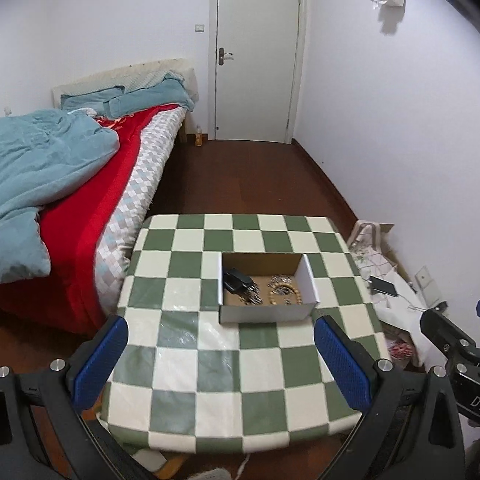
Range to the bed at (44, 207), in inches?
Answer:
22.1 inches
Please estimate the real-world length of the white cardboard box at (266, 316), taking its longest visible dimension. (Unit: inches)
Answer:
7.9 inches
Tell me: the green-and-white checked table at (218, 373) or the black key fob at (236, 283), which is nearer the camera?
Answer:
The green-and-white checked table
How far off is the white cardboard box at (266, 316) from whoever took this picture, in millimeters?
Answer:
403 millimeters
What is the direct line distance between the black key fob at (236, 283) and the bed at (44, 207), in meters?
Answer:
0.642 meters
